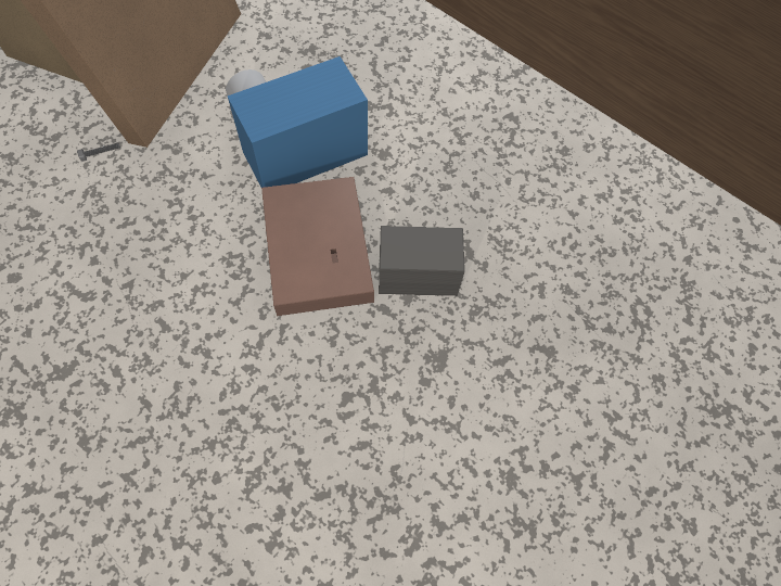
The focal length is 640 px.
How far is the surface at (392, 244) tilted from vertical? Roughly 90 degrees.
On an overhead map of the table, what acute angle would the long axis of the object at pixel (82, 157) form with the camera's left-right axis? Roughly 21 degrees.
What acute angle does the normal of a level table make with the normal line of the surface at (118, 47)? Roughly 77 degrees.
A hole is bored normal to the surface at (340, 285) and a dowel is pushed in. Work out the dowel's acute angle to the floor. Roughly 90 degrees.
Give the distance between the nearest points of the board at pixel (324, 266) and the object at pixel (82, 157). Roughly 0.13 m.
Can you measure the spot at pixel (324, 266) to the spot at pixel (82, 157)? Roughly 0.22 m.
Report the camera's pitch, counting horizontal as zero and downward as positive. Roughly 65 degrees.
